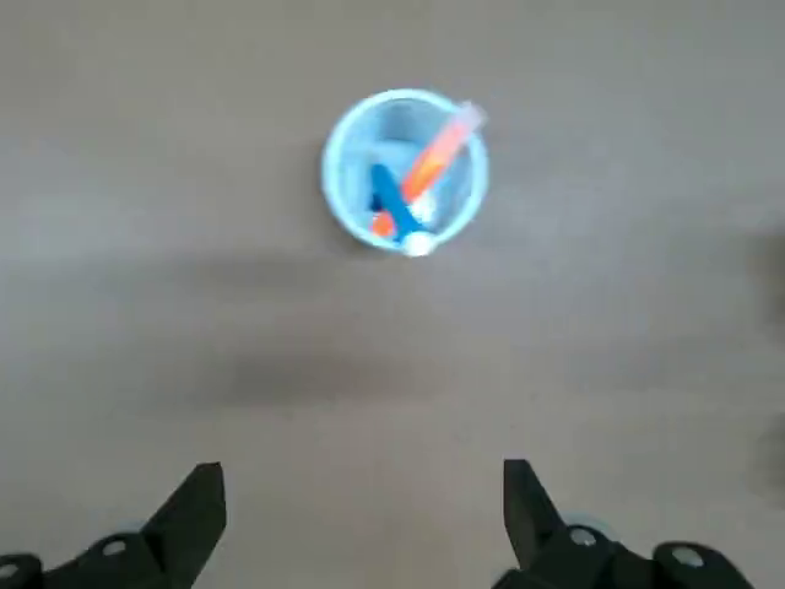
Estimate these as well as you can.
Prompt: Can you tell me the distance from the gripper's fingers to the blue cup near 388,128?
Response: 0.214 m

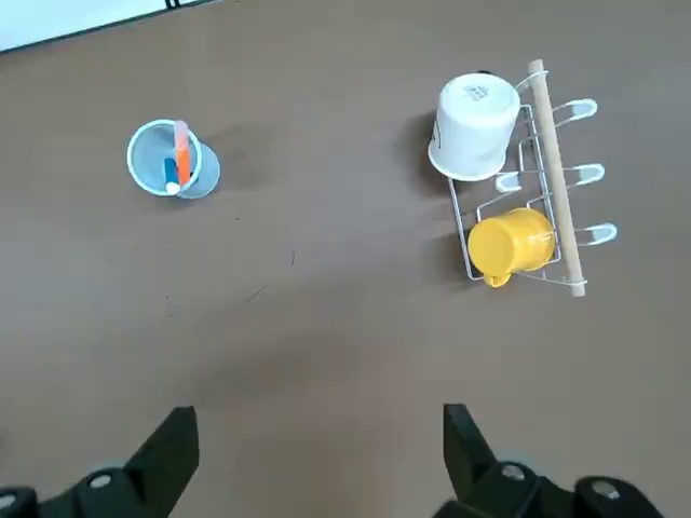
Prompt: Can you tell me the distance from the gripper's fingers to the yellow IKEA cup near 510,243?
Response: 0.344 m

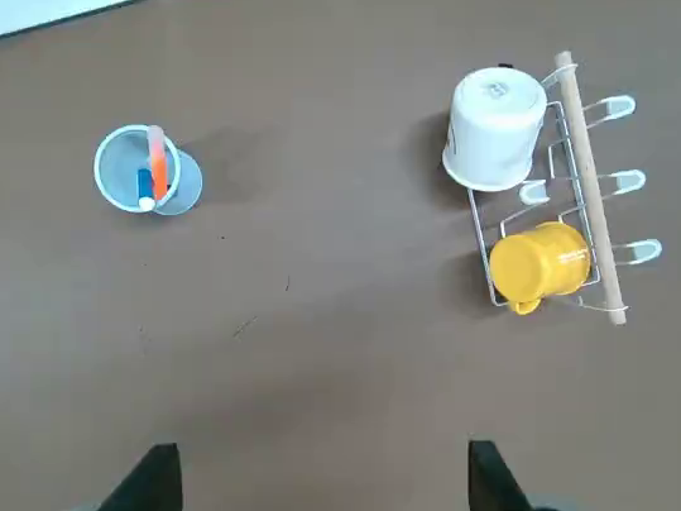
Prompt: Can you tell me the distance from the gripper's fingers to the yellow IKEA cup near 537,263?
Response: 0.341 m

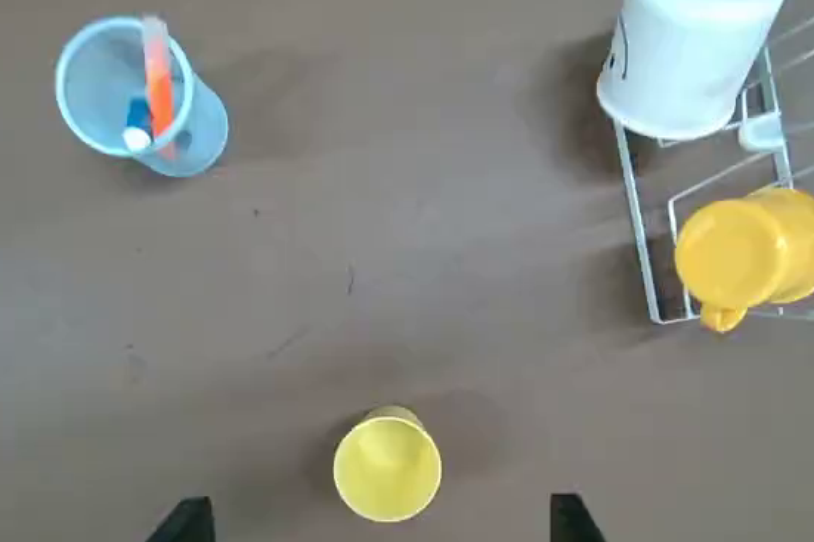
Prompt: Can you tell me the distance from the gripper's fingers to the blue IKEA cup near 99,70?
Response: 0.390 m

